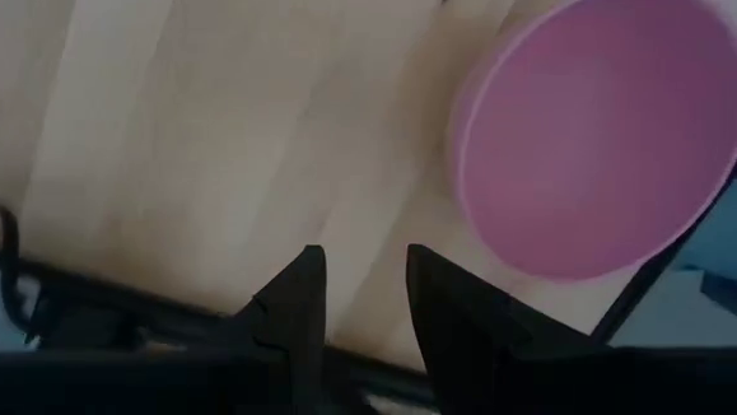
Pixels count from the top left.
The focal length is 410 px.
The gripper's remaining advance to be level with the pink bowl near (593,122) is 15cm.
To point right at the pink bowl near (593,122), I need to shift 15cm to the right and 1cm up.
